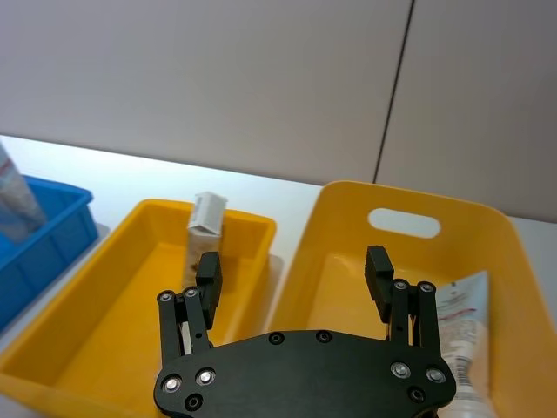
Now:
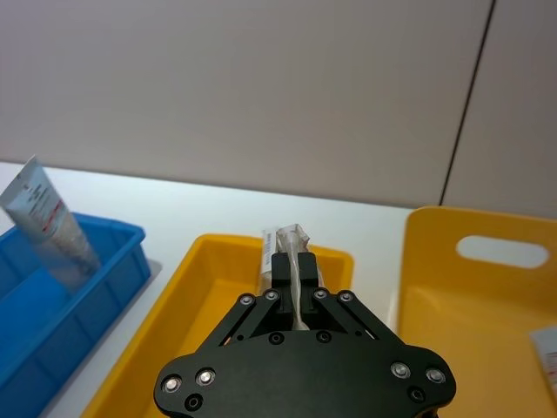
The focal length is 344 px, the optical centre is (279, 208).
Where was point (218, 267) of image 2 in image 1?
[159, 231]
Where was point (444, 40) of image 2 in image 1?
[370, 36]
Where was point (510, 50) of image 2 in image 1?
[424, 50]
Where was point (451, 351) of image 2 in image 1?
[356, 307]
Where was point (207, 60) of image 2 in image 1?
[160, 39]
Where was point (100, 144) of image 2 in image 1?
[57, 115]
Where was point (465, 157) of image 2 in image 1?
[391, 143]
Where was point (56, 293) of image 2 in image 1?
[3, 250]
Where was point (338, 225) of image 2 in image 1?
[278, 200]
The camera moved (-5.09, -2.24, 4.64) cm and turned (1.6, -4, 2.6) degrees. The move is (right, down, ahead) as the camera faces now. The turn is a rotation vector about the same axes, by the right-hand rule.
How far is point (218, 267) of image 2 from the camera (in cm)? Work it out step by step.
Same point in image 1: (159, 231)
Lens distortion: small
With the camera's turn undone = (159, 231) rotated by (-1.6, 4, -2.6) degrees = (186, 245)
Shift in x = 186 - 218 = -32 px
Pixels from centre = 186 - 279 = -93 px
Depth = (focal length · move right - pixels from centre · move ahead) / shift = (344 · (-5.09) - (-93) · 4.64) / (-32) = (-1750.96 - (-431.52)) / (-32) = -1319.44 / (-32) = 41.2 cm
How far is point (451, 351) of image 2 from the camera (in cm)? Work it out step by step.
Same point in image 1: (356, 307)
Lens distortion: small
With the camera's turn undone = (356, 307) rotated by (-1.6, 4, -2.6) degrees = (387, 315)
Shift in x = 387 - 451 = -64 px
Pixels from centre = 387 - 279 = 108 px
Depth = (focal length · move right - pixels from centre · move ahead) / shift = (344 · (-5.09) - 108 · 4.64) / (-64) = (-1750.96 - 501.12) / (-64) = -2252.08 / (-64) = 35.2 cm
